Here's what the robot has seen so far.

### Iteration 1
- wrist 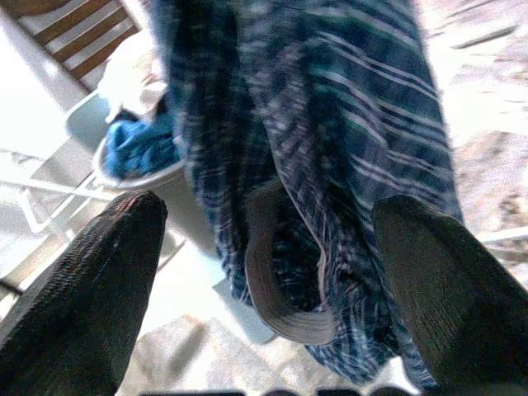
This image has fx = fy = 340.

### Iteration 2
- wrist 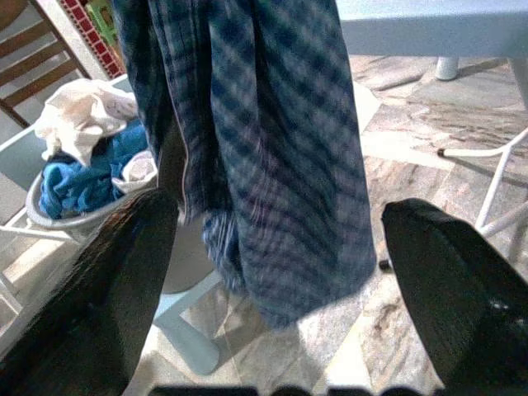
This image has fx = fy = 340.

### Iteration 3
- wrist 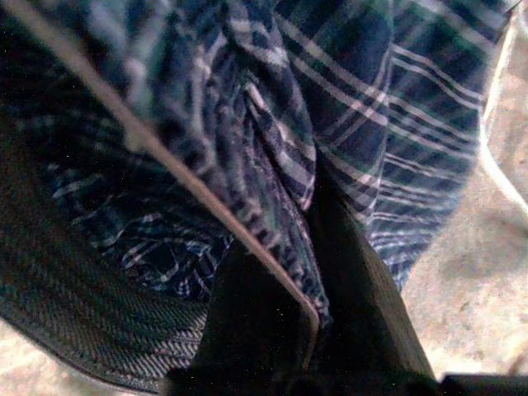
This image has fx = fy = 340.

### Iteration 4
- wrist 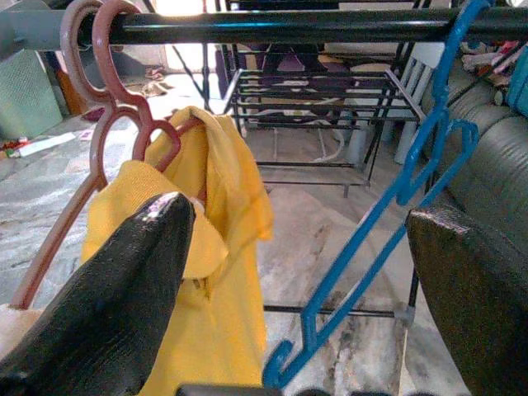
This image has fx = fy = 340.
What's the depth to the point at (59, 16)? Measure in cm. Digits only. 19.8
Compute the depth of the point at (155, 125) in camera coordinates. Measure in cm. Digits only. 24.5
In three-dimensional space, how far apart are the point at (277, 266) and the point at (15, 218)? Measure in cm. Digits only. 102.7
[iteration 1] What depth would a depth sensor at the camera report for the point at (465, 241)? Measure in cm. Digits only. 7.0
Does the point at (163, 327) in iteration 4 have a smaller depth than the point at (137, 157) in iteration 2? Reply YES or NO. YES
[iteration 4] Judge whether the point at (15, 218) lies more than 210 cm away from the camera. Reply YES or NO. NO
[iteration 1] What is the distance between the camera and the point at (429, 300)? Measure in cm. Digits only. 7.4
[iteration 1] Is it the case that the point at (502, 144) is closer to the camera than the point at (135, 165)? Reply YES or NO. NO
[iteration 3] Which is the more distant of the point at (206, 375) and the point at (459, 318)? point at (459, 318)
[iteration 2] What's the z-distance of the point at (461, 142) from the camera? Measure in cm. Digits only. 110.8
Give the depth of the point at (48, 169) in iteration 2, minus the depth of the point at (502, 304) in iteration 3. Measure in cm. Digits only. -18.3
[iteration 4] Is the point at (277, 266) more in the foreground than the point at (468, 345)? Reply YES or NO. NO
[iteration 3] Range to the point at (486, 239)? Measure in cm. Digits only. 74.3
